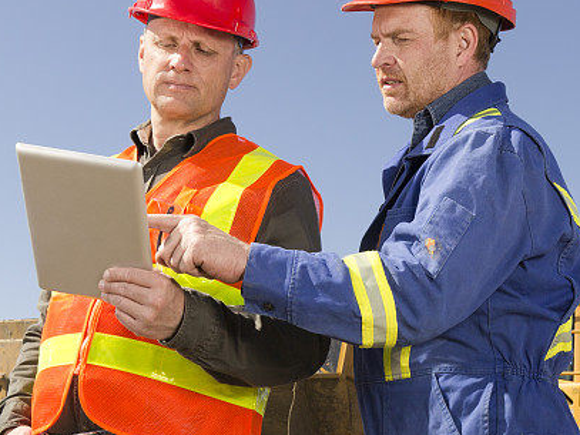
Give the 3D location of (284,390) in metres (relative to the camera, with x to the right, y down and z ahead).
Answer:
(-0.03, 1.04, 5.89)

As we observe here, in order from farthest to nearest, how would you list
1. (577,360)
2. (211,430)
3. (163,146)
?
(577,360) > (163,146) > (211,430)

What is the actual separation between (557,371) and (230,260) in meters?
0.82

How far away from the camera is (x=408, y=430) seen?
2.02m

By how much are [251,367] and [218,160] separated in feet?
2.15

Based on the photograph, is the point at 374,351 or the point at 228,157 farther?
the point at 228,157

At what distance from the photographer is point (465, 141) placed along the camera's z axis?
6.82ft

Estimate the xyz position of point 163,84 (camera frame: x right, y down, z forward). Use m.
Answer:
(-0.34, -0.36, 2.67)

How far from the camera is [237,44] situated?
2.82 m

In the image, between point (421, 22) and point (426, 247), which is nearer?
point (426, 247)

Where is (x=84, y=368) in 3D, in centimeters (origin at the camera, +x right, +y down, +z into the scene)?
(-48, 36, 234)

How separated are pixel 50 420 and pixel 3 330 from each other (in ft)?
17.1

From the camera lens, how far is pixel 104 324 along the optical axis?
239cm

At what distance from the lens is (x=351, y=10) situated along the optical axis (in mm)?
2612

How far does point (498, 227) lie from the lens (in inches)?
77.2

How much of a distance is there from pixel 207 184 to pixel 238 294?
0.33 meters

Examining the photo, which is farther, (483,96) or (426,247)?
(483,96)

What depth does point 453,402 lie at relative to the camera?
1969 mm

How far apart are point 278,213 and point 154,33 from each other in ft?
2.16

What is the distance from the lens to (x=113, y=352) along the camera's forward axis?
235 cm

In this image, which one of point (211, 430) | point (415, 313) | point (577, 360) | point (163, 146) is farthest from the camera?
point (577, 360)

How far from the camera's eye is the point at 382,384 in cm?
209

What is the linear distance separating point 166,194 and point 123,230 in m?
0.52
